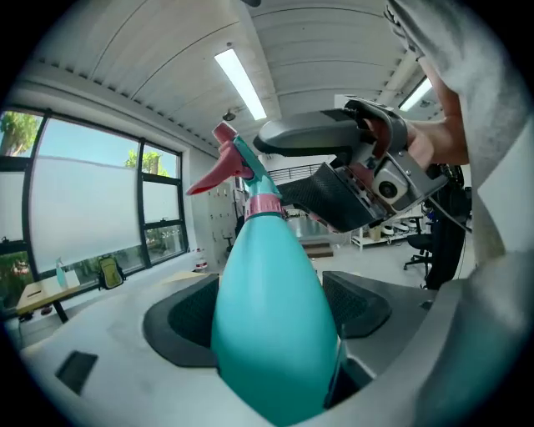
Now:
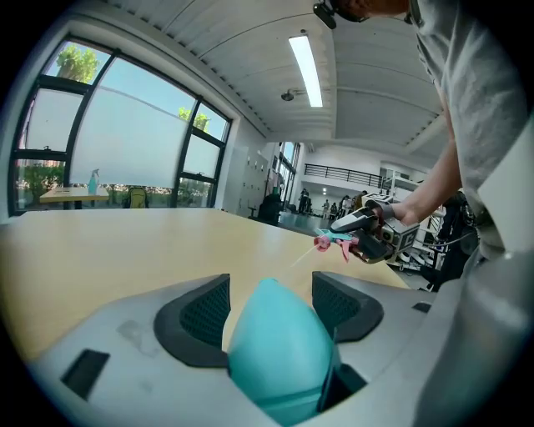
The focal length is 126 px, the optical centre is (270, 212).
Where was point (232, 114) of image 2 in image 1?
[180, 147]
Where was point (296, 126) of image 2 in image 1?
[247, 141]
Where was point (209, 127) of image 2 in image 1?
[162, 165]
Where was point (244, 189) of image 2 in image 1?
[214, 221]
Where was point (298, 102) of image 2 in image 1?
[241, 118]
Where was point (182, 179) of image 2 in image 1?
[147, 231]
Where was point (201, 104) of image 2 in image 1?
[145, 146]
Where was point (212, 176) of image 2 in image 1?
[177, 217]
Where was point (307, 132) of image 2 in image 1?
hidden
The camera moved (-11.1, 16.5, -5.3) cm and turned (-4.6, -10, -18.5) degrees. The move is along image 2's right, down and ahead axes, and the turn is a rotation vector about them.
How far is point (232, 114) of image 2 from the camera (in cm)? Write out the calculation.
Same point in image 1: (180, 147)
Lens distortion: too large to triangulate
Depth by eye ~ 225.3 cm
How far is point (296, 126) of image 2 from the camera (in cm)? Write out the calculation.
Same point in image 1: (247, 141)
Lens distortion: too large to triangulate
Depth by eye ~ 275.4 cm
